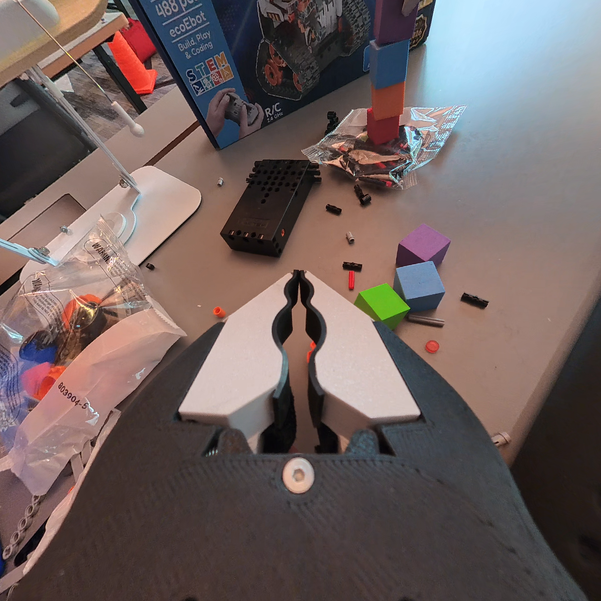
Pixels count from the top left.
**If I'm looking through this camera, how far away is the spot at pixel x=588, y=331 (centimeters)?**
approximately 14.7 centimeters

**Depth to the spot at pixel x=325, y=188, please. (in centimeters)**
approximately 26.5 centimeters

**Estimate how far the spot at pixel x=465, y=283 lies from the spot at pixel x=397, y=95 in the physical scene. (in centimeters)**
approximately 17.5 centimeters

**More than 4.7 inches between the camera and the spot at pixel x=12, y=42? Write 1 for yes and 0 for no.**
1

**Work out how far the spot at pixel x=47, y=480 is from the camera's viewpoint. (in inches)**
approximately 7.3 inches

